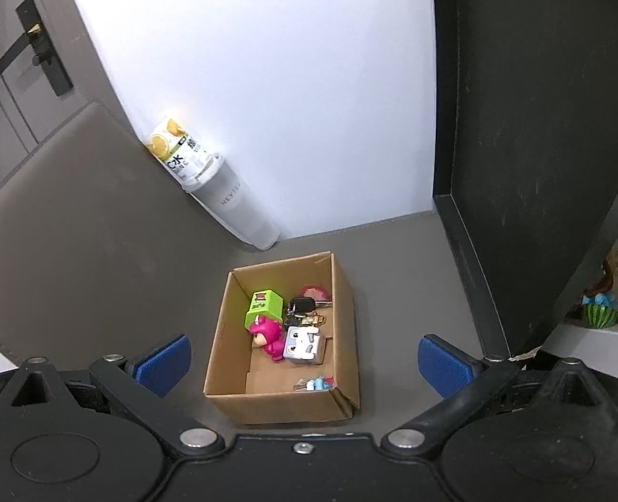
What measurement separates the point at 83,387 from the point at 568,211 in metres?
0.316

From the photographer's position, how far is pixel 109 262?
0.390 metres

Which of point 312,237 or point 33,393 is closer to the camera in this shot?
point 33,393

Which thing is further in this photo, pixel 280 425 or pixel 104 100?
pixel 104 100

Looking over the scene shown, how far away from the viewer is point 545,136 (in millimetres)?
242

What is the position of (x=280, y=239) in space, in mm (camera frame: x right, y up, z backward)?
(-56, 22, -681)

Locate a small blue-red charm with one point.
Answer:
(317, 384)

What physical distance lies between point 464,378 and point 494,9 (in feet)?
1.194

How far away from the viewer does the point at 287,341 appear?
435mm

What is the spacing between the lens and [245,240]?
0.637m

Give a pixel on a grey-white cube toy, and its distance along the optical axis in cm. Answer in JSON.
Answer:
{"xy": [304, 344], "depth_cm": 42.5}

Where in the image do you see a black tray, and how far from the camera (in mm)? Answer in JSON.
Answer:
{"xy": [540, 151], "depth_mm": 257}

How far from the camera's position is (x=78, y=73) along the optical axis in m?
0.457

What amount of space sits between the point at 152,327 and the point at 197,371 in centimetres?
9.0

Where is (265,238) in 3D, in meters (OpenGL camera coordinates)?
(-0.079, 0.022, -0.637)

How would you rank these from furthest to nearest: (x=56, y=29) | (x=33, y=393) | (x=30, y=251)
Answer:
1. (x=56, y=29)
2. (x=30, y=251)
3. (x=33, y=393)

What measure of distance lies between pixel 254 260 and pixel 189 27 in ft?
1.355

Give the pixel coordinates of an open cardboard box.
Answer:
(346, 318)

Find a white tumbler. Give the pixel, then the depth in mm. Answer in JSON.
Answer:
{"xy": [218, 189], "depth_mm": 540}

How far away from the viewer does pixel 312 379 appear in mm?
424

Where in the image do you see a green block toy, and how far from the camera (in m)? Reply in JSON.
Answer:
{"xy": [264, 307], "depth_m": 0.468}

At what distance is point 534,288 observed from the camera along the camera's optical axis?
307 millimetres

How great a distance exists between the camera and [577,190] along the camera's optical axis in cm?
20.3
